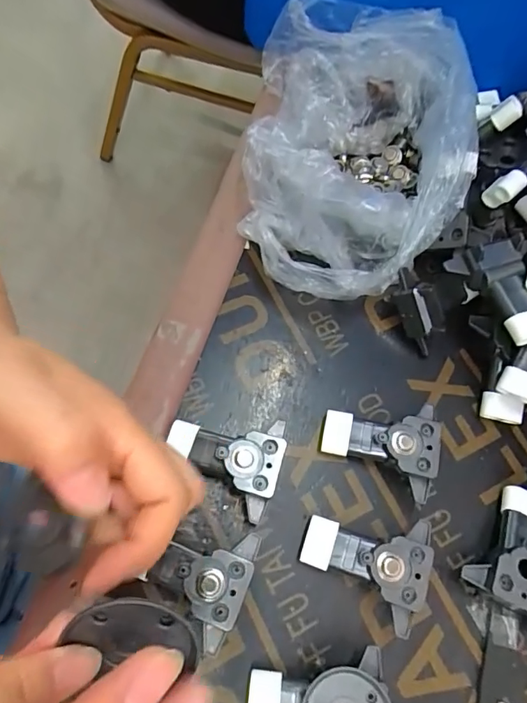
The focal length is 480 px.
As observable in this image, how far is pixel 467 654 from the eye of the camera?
10.23 inches

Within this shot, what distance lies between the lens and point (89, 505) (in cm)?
15.6

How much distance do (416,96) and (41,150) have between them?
124.6cm

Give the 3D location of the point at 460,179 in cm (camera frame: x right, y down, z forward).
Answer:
(12.8, -11.2, 31.5)

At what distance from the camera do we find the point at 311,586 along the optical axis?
0.861ft

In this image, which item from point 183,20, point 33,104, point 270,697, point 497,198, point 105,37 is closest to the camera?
point 270,697

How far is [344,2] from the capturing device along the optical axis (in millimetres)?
339

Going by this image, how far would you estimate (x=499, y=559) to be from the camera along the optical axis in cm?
25.6

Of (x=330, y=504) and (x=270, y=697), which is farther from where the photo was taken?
(x=330, y=504)

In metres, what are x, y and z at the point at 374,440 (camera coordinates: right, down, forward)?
(0.064, 0.052, 0.278)

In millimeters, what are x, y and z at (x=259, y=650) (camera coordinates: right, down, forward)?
(-2, 156, 248)

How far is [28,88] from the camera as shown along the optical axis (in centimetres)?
131.1

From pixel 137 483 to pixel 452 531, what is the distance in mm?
200

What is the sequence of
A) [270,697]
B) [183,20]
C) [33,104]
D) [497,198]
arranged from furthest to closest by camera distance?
[33,104] → [183,20] → [497,198] → [270,697]

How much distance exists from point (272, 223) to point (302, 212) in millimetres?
26

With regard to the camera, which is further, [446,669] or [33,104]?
[33,104]

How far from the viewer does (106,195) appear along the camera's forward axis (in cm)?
131.0

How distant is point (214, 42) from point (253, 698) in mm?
922

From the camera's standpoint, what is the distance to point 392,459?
0.272 m

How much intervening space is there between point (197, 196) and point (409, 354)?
43.81 inches

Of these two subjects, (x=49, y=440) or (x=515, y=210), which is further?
(x=515, y=210)

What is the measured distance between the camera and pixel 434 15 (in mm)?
310
